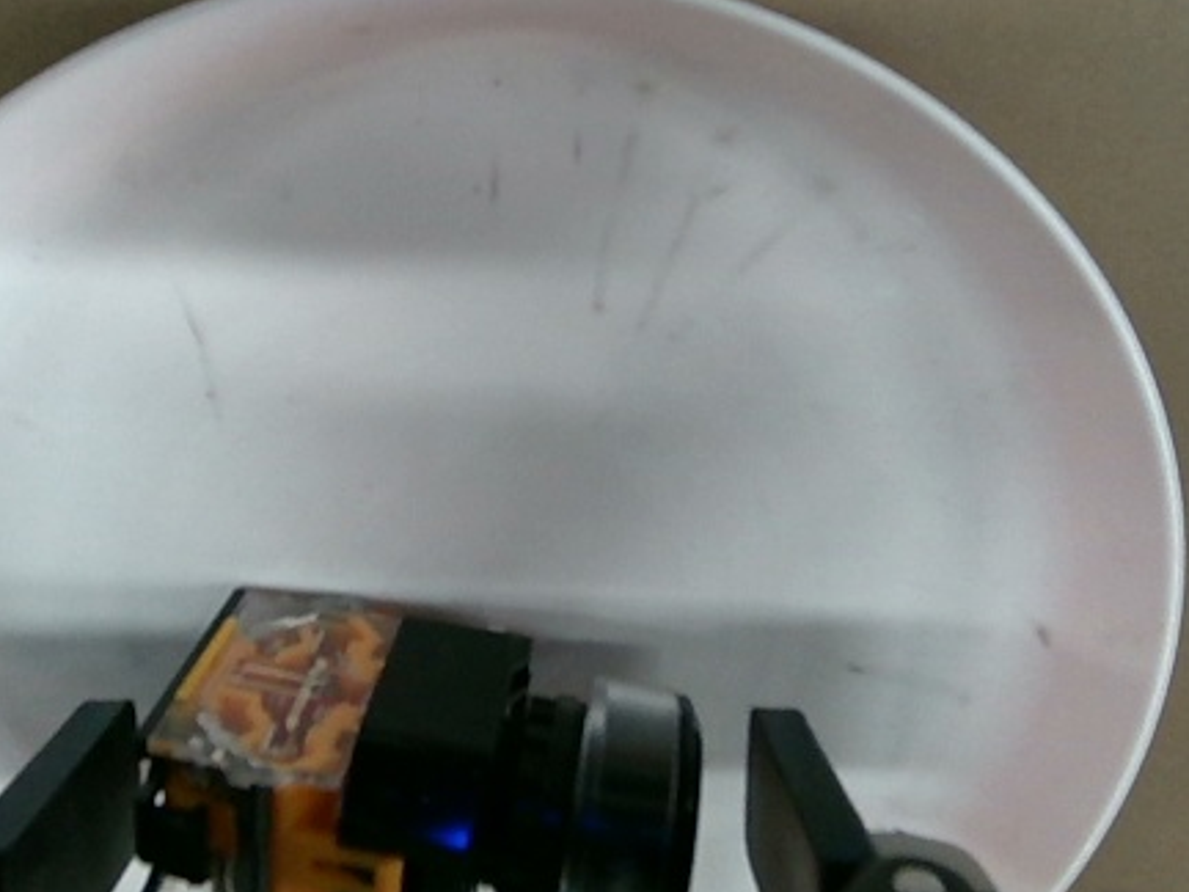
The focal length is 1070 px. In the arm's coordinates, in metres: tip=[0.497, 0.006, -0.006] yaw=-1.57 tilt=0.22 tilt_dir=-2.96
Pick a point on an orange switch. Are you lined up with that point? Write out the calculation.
Orange switch: at (383, 788)
Where the gripper would land: (454, 736)
Offset right in the image ≈ -0.008 m
Offset up in the image ≈ 0.021 m (as if seen from straight overhead; perspective puts the point's pixel below the landing spot)
Image right, in the arm's axes = (cos(yaw), sin(yaw)) = (cos(-1.57), sin(-1.57)) = (0.001, -1.000)
Image up, in the arm's axes = (-sin(yaw), cos(yaw)) = (1.000, 0.001)
Move = offset right × image right + offset up × image up = -0.008 × (0.001, -1.000) + 0.021 × (1.000, 0.001) = (0.021, 0.008) m
New position = tip + move = (0.497, 0.006) + (0.021, 0.008) = (0.518, 0.014) m
Length of the move = √(0.021² + 0.008²) = 0.022 m
Lined up (within 0.02 m)? 0.022 ≥ 0.02, so no
